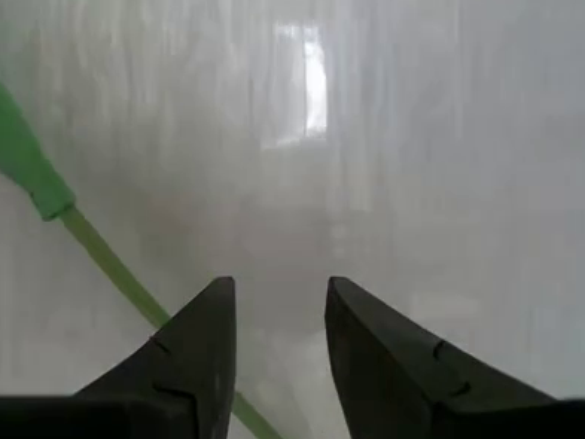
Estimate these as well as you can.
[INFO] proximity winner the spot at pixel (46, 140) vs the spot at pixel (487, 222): spot at pixel (46, 140)
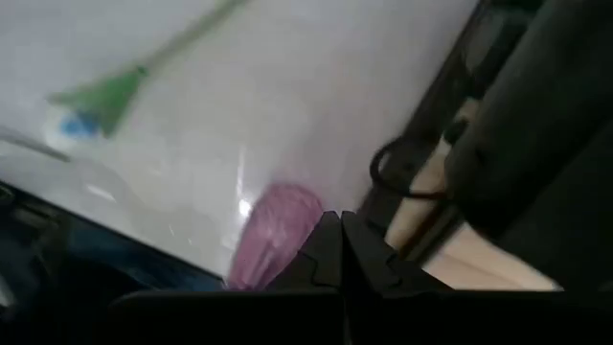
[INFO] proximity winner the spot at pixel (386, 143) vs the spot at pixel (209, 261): spot at pixel (386, 143)
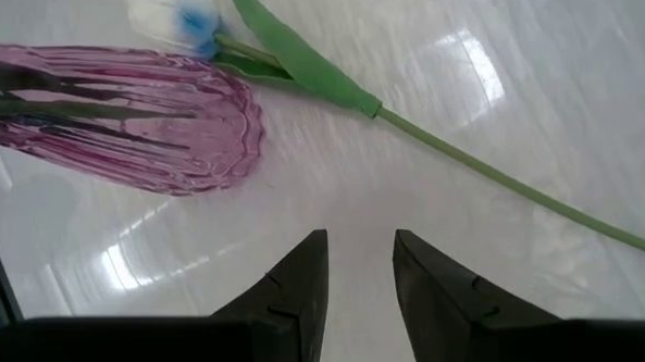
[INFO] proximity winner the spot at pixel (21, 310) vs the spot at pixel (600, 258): spot at pixel (600, 258)
